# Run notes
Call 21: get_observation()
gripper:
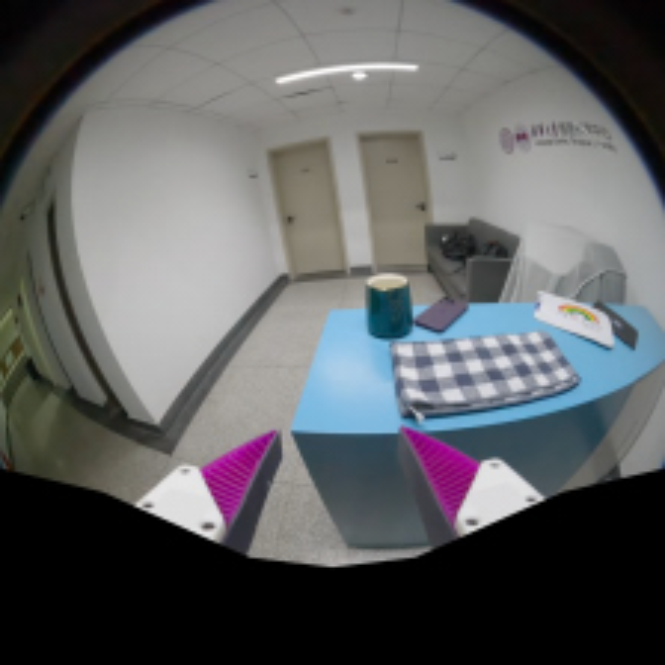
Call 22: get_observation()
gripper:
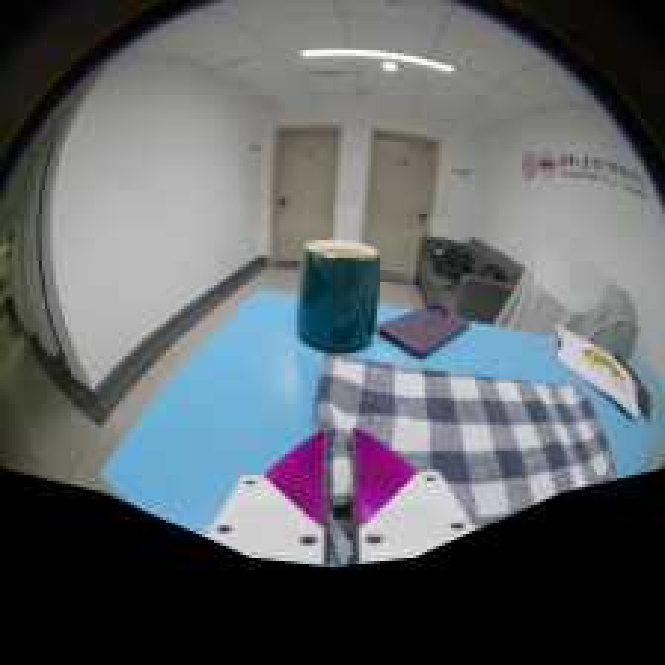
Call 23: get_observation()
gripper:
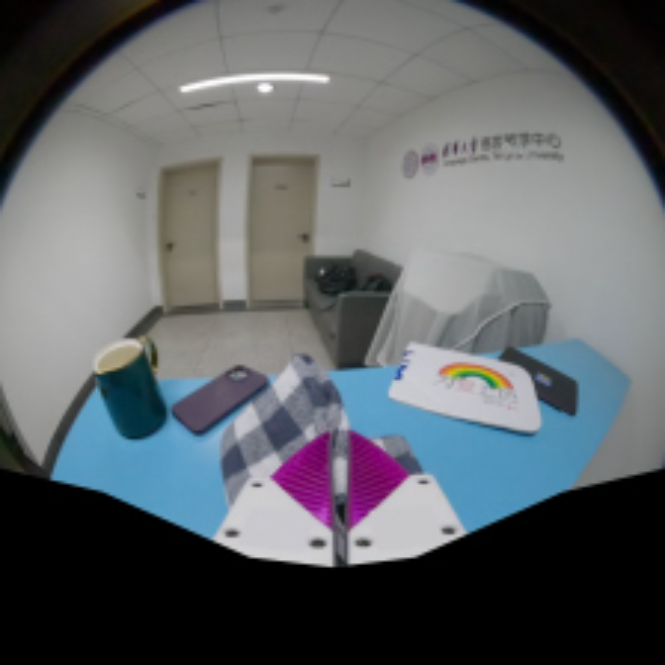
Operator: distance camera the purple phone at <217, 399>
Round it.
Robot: 0.4 meters.
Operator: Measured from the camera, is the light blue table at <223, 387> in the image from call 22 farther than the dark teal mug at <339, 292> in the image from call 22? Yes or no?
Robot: No.
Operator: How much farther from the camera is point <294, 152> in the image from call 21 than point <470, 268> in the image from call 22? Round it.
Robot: 0.8 meters.
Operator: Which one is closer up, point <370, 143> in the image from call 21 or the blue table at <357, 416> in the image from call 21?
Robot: The blue table at <357, 416> in the image from call 21.
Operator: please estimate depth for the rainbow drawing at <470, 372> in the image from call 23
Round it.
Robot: 0.5 meters.
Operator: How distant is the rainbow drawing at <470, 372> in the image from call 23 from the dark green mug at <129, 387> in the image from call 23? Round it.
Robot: 0.6 meters.
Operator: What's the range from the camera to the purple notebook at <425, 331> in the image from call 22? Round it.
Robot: 0.4 meters.
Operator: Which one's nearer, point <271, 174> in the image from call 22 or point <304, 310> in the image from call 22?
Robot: Point <304, 310> in the image from call 22.
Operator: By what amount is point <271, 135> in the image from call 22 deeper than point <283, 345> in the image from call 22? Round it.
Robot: 2.5 meters.
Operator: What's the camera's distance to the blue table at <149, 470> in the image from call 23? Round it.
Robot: 0.2 meters.
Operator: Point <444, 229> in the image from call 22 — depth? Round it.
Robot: 3.1 meters.
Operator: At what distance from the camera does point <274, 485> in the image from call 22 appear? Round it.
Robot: 0.1 meters.
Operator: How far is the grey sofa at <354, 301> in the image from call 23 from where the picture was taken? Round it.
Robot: 1.7 meters.
